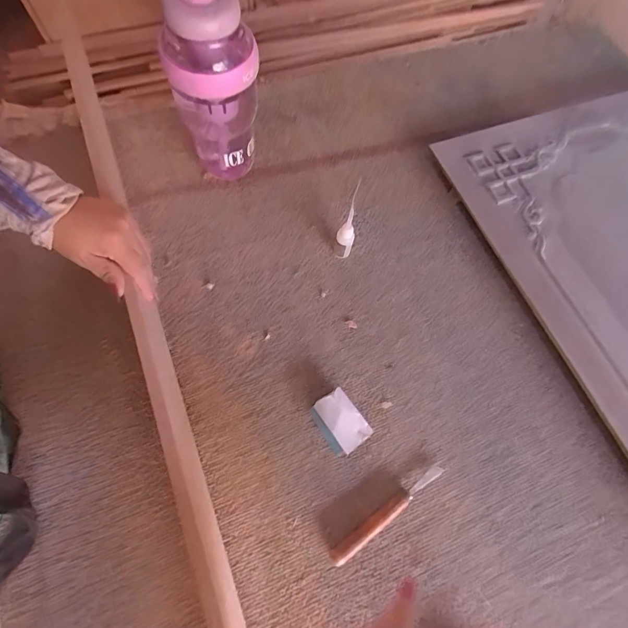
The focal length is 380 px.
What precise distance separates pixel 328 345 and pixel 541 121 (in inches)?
20.80

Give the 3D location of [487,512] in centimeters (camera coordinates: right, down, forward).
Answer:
(19.7, 22.5, 42.5)

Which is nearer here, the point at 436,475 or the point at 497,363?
the point at 436,475

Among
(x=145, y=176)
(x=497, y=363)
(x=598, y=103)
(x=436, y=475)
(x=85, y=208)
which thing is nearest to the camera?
(x=85, y=208)

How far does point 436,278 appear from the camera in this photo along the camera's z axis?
0.532m

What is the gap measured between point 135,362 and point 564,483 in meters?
0.530

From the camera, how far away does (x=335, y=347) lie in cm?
48.6

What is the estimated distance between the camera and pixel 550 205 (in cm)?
55.8

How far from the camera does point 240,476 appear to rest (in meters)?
0.422

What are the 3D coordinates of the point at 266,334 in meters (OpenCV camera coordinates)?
(-0.061, 0.026, 0.483)

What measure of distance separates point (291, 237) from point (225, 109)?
177 millimetres

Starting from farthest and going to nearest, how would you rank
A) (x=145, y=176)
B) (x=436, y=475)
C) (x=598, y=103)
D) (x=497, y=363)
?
(x=598, y=103), (x=145, y=176), (x=497, y=363), (x=436, y=475)

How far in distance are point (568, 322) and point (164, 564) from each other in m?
0.574

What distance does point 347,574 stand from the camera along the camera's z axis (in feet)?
1.298

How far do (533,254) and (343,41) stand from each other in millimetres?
1318

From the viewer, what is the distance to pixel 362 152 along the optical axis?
0.581 metres

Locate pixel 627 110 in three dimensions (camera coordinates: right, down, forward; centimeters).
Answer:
(51.8, -33.6, 62.0)

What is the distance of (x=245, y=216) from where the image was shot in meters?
0.545

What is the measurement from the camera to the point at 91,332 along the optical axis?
18.30 inches

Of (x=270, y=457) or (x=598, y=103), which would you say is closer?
(x=270, y=457)

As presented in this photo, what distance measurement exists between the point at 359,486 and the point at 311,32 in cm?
175.3

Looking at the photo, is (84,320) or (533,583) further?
(84,320)

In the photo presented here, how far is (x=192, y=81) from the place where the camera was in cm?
38.7
